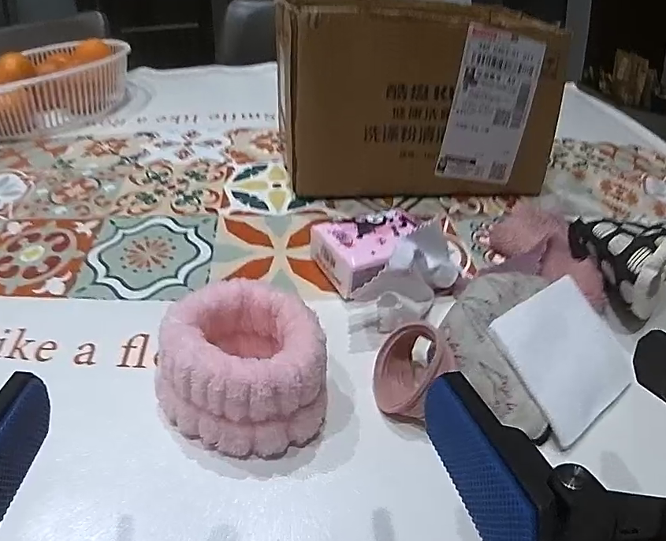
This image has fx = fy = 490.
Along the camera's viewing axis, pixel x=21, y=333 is 239mm out.
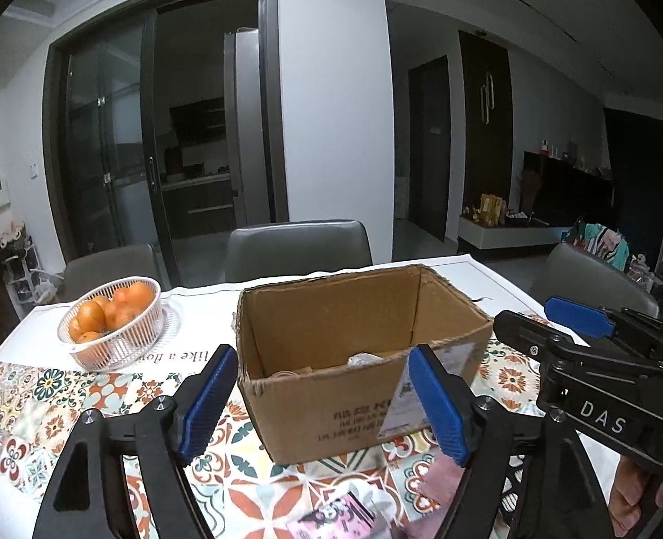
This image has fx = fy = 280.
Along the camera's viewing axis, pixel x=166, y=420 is 65mm out.
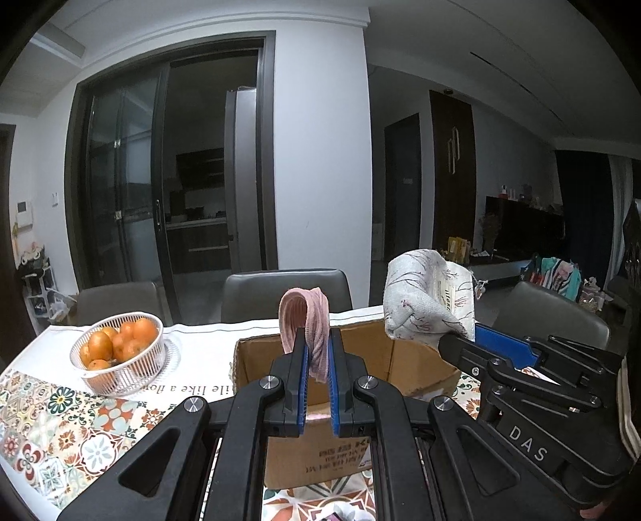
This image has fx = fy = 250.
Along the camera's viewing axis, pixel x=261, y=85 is 1108mm out.
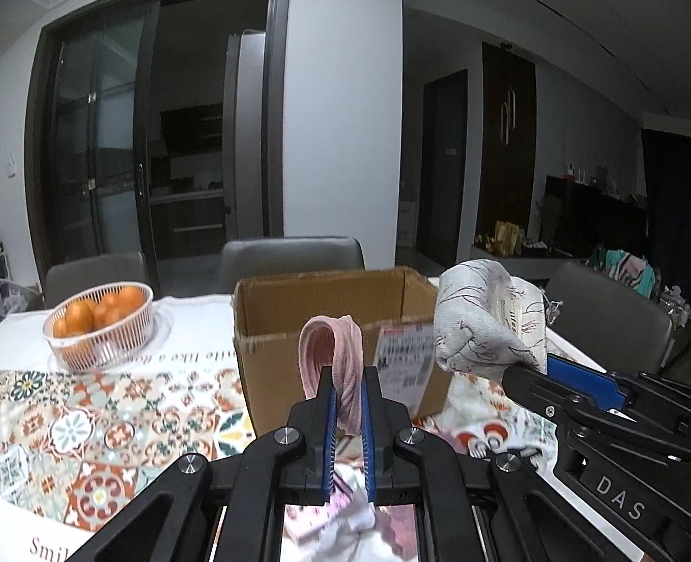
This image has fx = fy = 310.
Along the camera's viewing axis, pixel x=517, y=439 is 307mm out.
